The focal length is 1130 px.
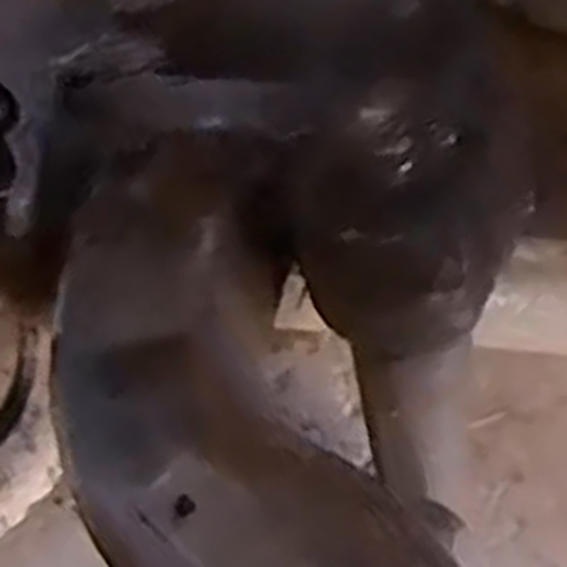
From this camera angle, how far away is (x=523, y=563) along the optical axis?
0.397 metres

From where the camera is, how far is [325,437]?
0.407 meters

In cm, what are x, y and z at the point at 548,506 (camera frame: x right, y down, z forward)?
(9.4, 7.8, 40.2)

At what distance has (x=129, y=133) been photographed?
0.333 meters

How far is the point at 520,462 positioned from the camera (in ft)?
1.331

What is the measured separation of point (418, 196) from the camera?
269mm

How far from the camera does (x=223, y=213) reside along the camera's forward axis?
0.305 metres

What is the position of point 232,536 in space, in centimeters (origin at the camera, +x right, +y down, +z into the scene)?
(-1.2, 6.0, 27.1)

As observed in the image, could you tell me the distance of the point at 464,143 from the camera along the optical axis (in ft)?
0.901

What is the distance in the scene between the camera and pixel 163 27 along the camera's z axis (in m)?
0.360

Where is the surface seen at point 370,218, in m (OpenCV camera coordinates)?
(0.021, -0.016, 0.269)

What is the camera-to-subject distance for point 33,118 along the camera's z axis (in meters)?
0.304
